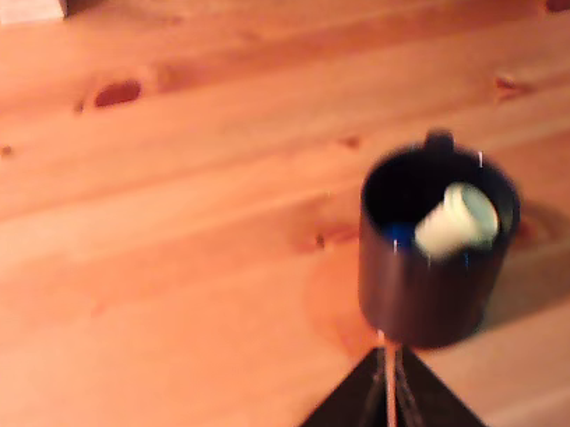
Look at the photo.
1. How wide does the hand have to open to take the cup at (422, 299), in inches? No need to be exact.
Approximately 3in
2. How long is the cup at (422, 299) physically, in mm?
Approximately 115mm
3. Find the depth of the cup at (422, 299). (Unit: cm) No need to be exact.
Approximately 33cm
